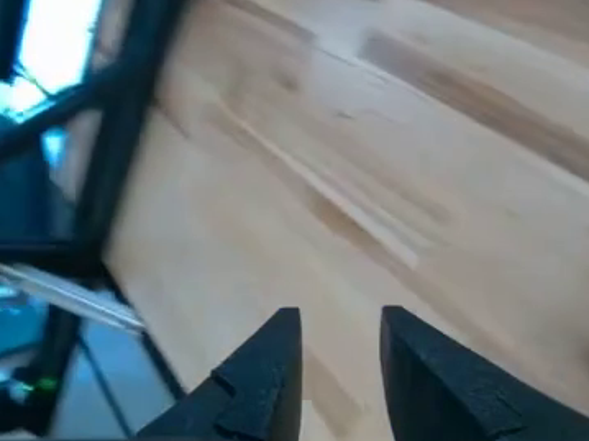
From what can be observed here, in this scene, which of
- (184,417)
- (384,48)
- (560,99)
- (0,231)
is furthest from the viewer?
(0,231)

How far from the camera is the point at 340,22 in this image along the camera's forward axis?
13.95 inches

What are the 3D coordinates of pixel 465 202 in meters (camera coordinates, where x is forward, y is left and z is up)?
(0.286, -0.092, 0.010)

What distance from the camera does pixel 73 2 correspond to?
2.209 ft

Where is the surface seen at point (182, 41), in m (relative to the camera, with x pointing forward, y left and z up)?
(0.494, 0.103, 0.164)

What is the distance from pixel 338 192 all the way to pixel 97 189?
32.9 centimetres

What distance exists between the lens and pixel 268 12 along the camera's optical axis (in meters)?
0.409

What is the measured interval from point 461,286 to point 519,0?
0.148 meters

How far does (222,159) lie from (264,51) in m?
0.093

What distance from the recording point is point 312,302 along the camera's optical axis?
1.189 feet

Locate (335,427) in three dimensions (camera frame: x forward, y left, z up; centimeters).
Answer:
(34.3, -2.7, -13.5)

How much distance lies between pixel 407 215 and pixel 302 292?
3.91 inches

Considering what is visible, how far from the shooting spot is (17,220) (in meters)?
0.553

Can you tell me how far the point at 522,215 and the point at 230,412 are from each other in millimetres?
235

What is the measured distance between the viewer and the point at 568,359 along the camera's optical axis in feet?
0.801

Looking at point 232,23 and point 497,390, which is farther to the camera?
point 232,23

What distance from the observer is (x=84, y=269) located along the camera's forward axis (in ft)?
1.912

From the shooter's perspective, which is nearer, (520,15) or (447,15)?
(520,15)

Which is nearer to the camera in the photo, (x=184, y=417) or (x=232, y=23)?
(x=184, y=417)

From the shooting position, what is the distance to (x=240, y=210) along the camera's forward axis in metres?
0.423

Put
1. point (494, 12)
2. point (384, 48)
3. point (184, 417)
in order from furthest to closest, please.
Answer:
1. point (384, 48)
2. point (494, 12)
3. point (184, 417)

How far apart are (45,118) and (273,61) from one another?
22.9 cm

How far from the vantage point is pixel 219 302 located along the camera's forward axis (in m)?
0.439
